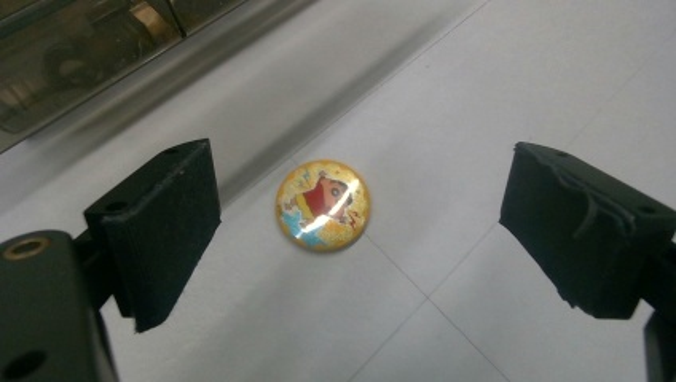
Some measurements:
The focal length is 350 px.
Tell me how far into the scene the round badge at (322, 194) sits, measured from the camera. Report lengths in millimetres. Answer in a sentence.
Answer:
The z-distance from the camera to the round badge at (322, 194) is 160 millimeters.
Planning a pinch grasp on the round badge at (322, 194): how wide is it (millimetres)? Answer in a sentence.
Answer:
The real width of the round badge at (322, 194) is roughly 42 millimeters.
